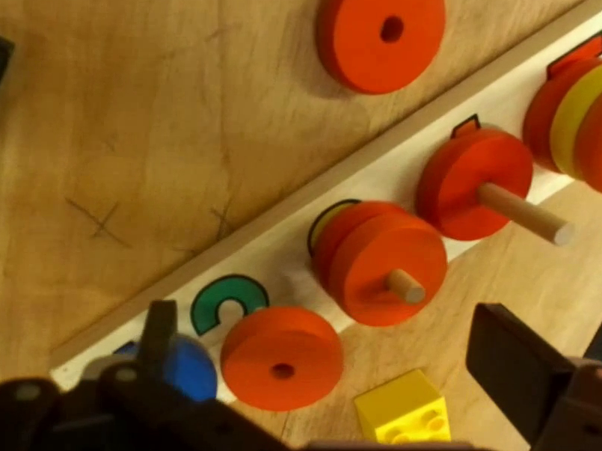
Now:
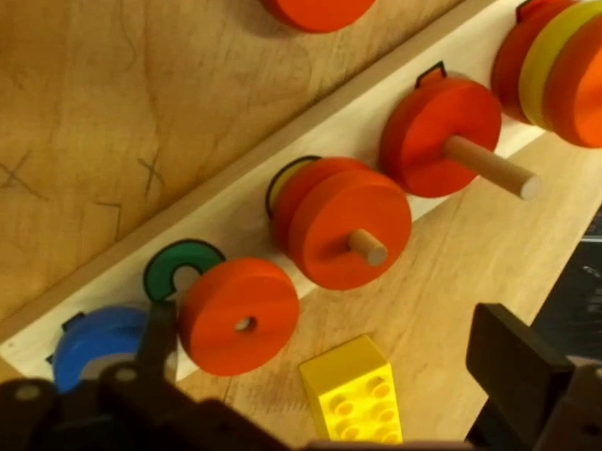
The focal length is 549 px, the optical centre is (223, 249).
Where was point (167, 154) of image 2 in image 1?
[237, 204]
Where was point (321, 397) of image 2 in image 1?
[377, 430]
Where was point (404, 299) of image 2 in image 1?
[456, 334]
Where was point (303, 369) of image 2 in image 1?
[358, 402]
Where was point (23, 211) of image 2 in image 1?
[109, 257]
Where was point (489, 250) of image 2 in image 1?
[538, 286]
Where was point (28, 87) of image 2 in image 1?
[119, 149]
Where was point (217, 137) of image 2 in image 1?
[282, 188]
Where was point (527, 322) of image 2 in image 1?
[577, 356]
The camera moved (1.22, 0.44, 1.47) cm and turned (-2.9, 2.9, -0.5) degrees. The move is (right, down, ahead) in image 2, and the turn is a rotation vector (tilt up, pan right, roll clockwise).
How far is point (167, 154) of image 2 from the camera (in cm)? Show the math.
In image 1: (237, 204)
Lens distortion: small
With the camera's turn undone = (237, 204) rotated by (2.9, -2.9, 0.5) degrees = (210, 176)
Disparity in x = 210 - 167 = 43 px
Pixels from centre = 210 - 223 = -13 px
Depth = (focal length × move right - pixels from centre × move ahead) / disparity = (549 × 1.22 - (-13) × 1.47) / 43 = (669.78 - (-19.11)) / 43 = 688.89 / 43 = 16.0 cm
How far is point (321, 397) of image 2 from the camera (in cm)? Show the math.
In image 1: (377, 430)
Lens distortion: small
With the camera's turn undone = (377, 430) rotated by (2.9, -2.9, 0.5) degrees = (344, 399)
Disparity in x = 344 - 321 = 23 px
Pixels from centre = 344 - 223 = 121 px
Depth = (focal length × move right - pixels from centre × move ahead) / disparity = (549 × 1.22 - 121 × 1.47) / 23 = (669.78 - 177.87) / 23 = 491.91 / 23 = 21.4 cm
